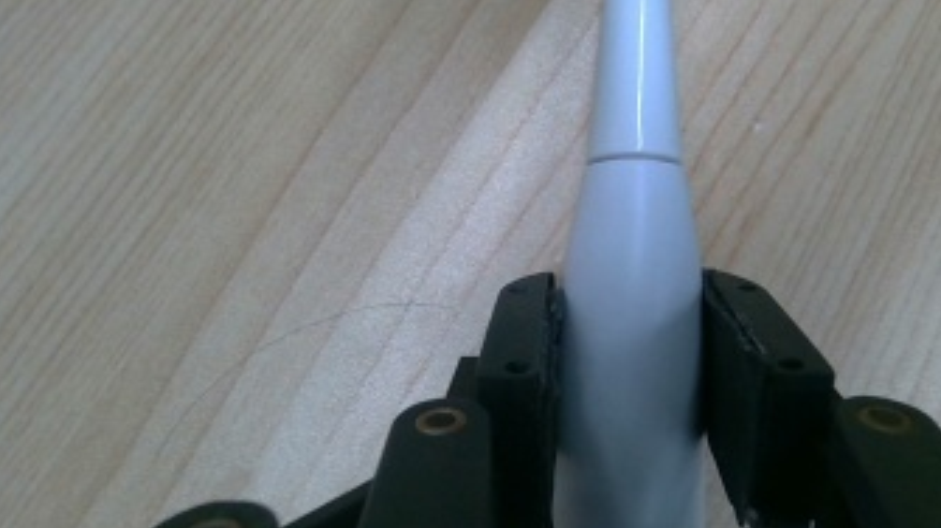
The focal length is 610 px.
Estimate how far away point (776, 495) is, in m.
0.077
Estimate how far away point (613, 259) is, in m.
0.087
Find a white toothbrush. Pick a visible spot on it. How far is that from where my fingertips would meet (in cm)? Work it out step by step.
Where the fingertips would meet: at (616, 329), depth ≈ 11.4 cm
White toothbrush: at (633, 332), depth ≈ 8.7 cm
Forward = object depth - fingertip depth = 8.7 - 11.4 = -2.7 cm
Right of the fingertips ≈ 0.0 cm
Down from the fingertips ≈ -0.1 cm
Total distance = sqrt(forward^2 + right^2 + down^2) = sqrt((-2.7)^2 + 0.0^2 + (-0.1)^2) = 2.7 cm
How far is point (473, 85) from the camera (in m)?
0.112
